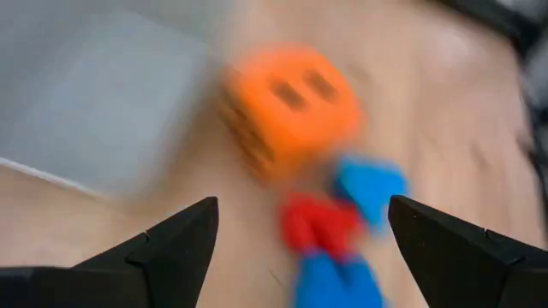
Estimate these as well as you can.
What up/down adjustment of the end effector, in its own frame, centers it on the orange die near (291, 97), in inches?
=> 1.1 in up
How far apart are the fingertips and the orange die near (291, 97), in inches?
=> ~4.1 in
